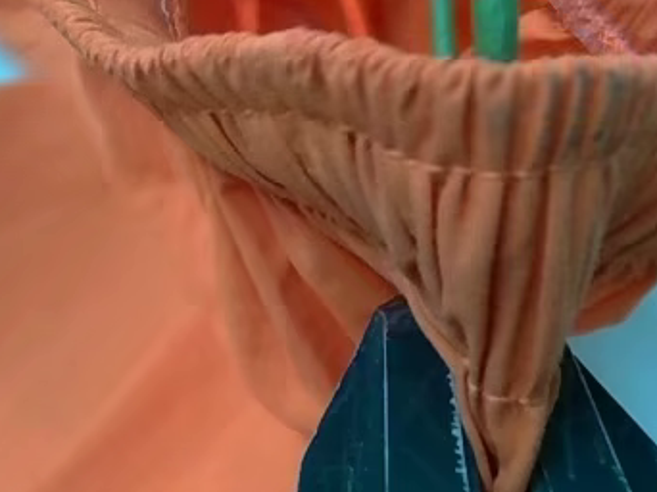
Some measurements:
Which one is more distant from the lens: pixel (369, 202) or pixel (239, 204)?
pixel (239, 204)
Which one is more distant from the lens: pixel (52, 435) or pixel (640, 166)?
pixel (52, 435)
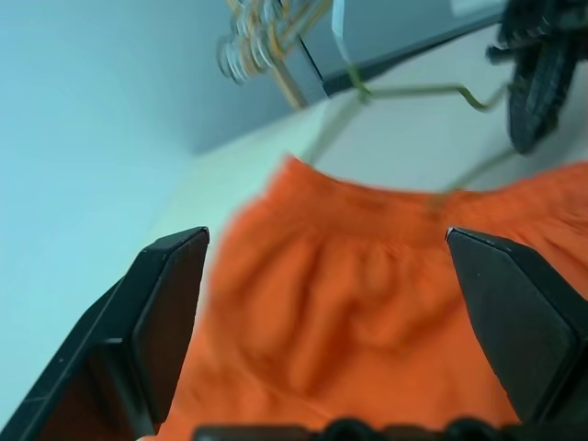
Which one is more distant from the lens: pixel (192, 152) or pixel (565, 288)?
pixel (192, 152)
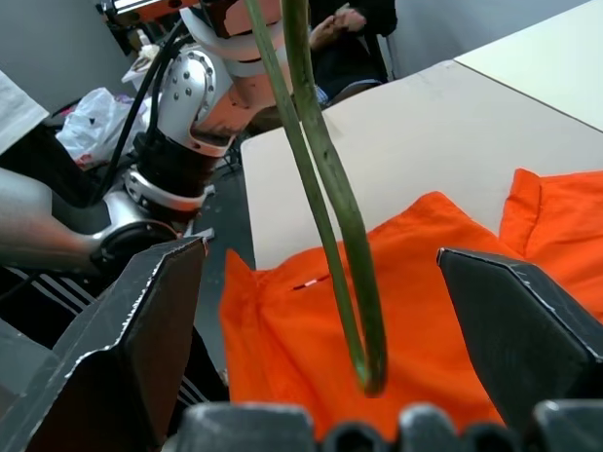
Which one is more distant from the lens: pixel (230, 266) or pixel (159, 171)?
pixel (230, 266)
